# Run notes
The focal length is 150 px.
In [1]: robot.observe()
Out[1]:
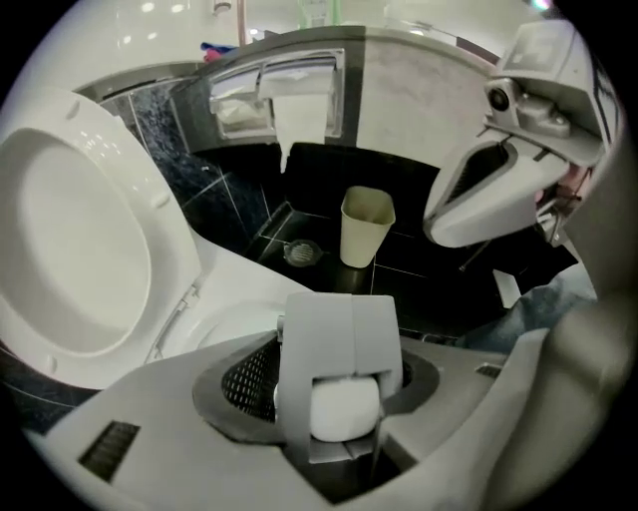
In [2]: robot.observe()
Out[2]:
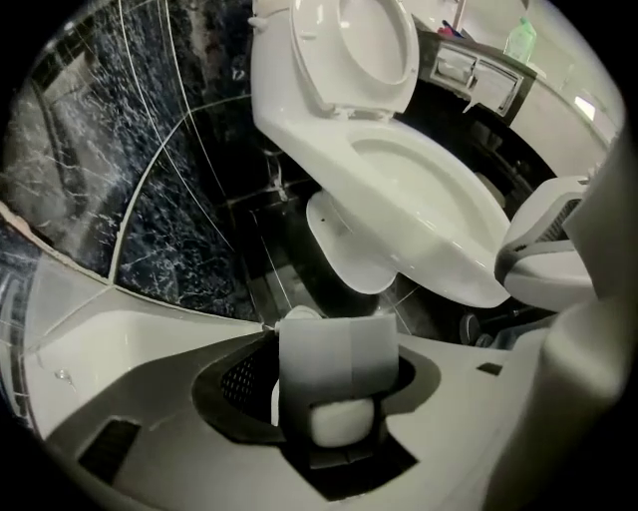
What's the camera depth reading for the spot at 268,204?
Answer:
25.5 inches
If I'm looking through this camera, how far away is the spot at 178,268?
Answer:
5.4 inches
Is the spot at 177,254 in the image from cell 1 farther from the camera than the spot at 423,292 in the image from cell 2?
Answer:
no
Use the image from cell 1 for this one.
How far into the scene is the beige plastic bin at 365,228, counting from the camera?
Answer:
20.2 inches
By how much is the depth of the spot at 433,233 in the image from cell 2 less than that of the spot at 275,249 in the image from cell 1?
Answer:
28.3 inches
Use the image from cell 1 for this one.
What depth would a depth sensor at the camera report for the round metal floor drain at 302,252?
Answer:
32.6 inches
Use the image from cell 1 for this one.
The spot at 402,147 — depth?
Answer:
8.8 inches
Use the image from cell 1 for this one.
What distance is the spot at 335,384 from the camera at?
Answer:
2.4 inches
